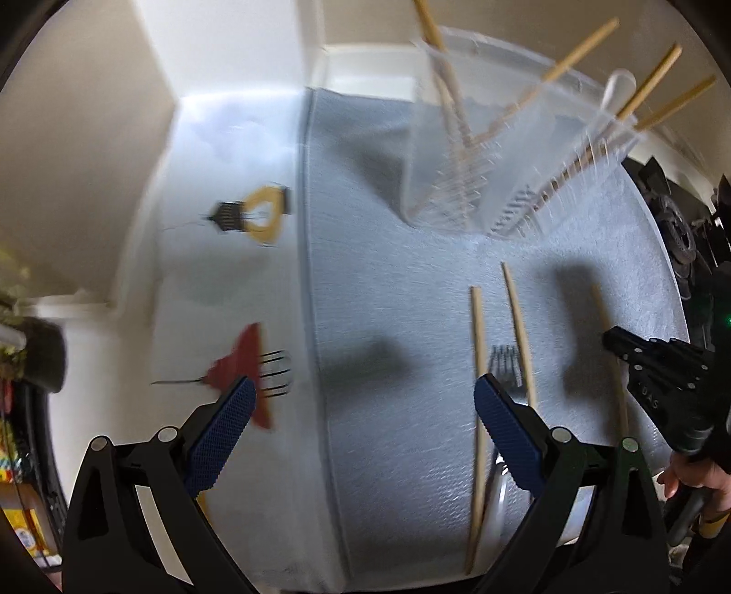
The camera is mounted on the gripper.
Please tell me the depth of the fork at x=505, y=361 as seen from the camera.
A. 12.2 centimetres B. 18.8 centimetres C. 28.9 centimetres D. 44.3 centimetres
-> B
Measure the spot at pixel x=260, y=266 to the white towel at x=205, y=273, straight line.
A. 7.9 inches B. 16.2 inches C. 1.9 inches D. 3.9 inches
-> C
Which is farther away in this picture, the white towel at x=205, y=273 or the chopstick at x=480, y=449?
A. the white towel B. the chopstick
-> A
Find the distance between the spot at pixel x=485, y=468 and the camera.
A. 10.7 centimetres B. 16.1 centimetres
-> B
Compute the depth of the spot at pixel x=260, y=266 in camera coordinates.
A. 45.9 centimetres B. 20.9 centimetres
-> B
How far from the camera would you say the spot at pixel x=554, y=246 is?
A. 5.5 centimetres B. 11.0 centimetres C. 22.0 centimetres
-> C
